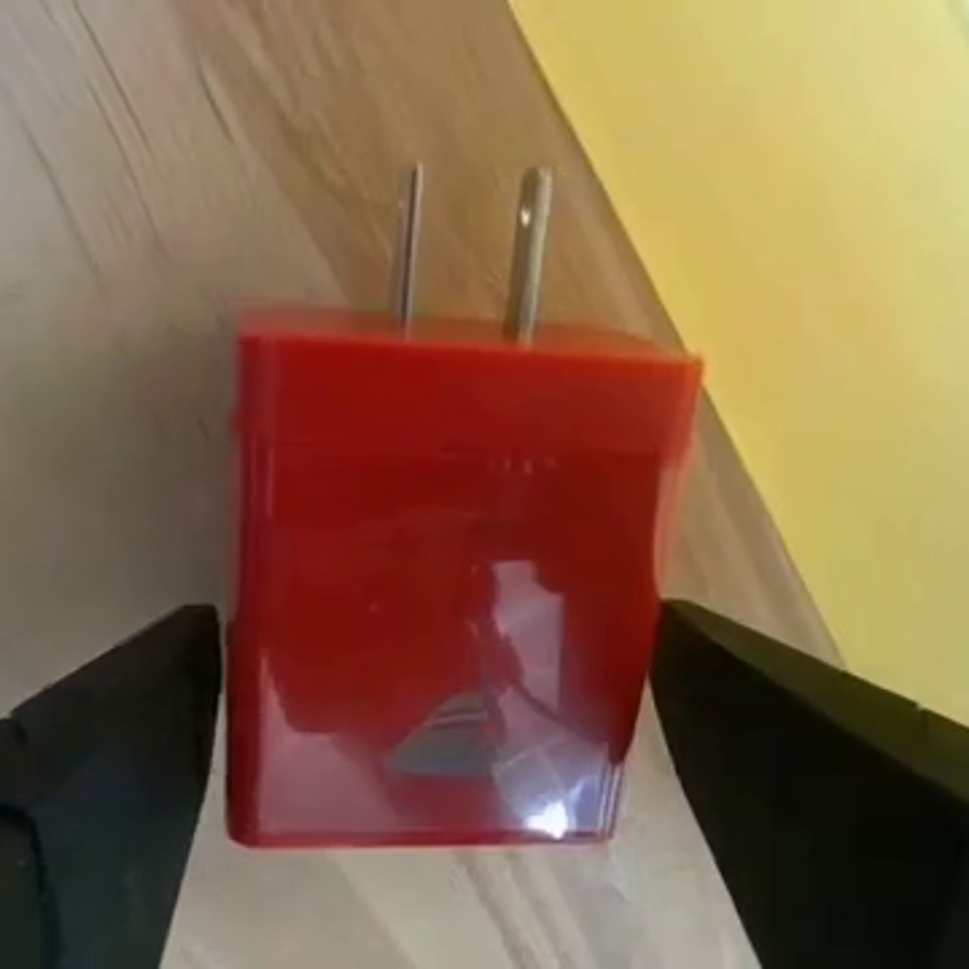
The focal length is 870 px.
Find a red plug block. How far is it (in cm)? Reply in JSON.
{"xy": [453, 582], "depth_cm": 8.4}
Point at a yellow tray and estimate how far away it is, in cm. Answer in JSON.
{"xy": [948, 321], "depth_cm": 11.5}
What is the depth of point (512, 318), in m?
0.105
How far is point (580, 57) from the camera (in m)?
0.100
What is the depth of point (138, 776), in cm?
7.6
